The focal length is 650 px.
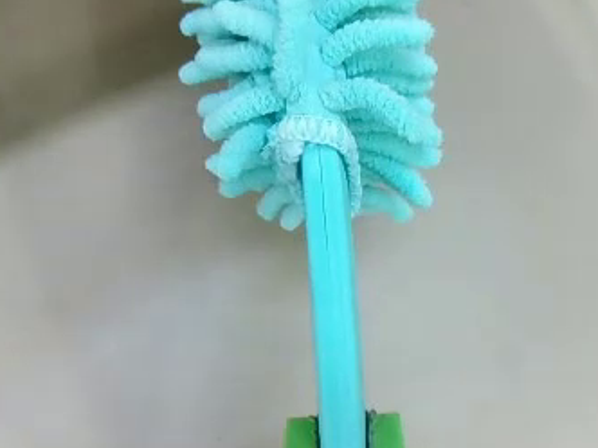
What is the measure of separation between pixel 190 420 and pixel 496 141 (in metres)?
0.18

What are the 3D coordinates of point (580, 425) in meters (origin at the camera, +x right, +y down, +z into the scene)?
(0.126, 0.088, 0.263)

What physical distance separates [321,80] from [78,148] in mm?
171

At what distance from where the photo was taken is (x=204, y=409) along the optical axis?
0.835ft

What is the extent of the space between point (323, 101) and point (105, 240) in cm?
15.8

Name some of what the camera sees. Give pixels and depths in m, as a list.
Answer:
- thin teal handle [337,346]: 0.131 m

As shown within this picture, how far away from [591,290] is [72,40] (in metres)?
0.27

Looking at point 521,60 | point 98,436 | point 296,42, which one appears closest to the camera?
point 296,42

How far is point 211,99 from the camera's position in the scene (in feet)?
0.49

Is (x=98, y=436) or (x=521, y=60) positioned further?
(x=521, y=60)

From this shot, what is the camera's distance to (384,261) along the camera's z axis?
0.907 ft

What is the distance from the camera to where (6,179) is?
274mm

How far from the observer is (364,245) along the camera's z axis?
0.28 m

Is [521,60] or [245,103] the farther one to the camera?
[521,60]

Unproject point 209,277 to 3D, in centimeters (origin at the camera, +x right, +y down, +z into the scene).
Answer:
(-3.7, 2.2, 26.9)

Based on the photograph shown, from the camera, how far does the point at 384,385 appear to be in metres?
0.26

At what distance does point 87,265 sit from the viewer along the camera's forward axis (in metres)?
0.27

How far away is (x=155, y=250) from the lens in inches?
10.65
